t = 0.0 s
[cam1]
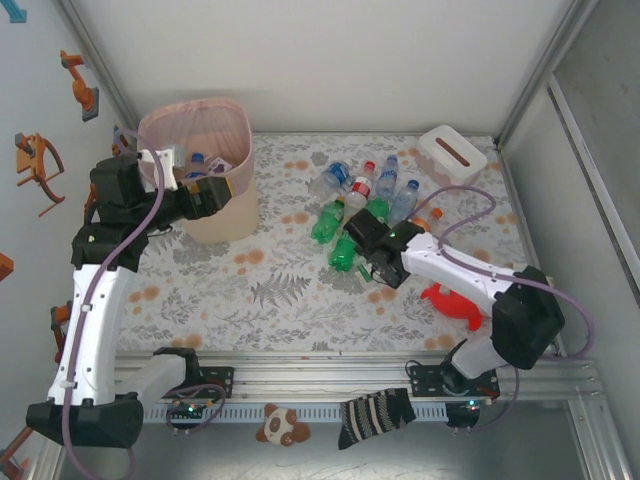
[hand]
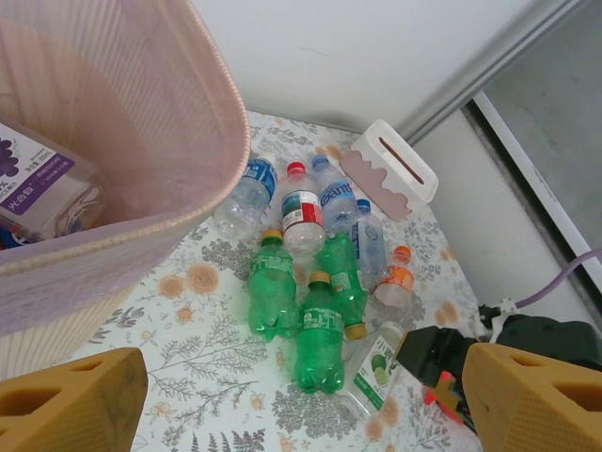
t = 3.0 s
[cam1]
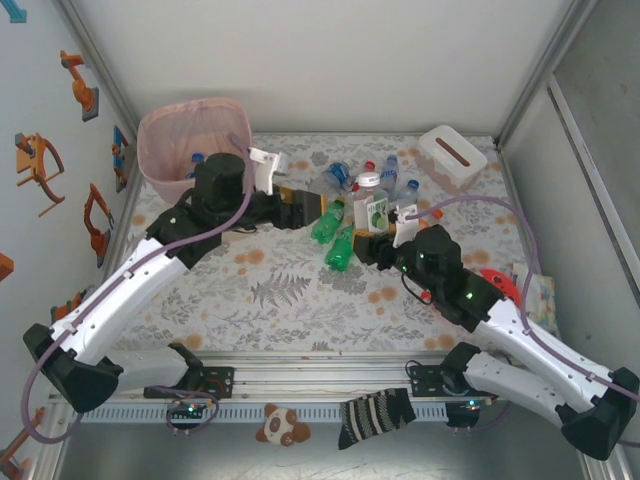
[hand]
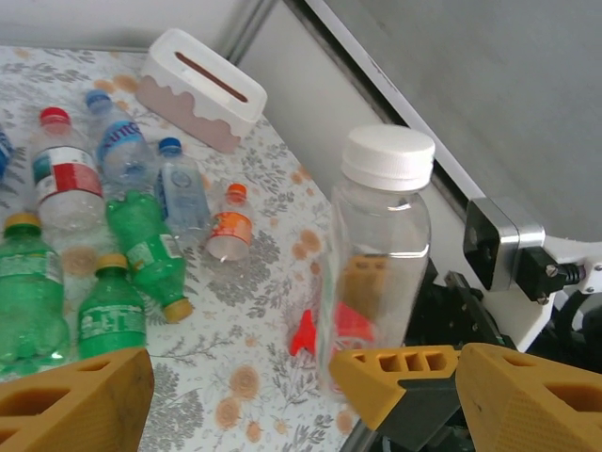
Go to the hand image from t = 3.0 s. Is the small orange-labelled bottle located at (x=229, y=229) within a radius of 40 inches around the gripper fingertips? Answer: Yes
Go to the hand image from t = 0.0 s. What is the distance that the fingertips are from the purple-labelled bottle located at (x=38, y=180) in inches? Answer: 9.8 inches
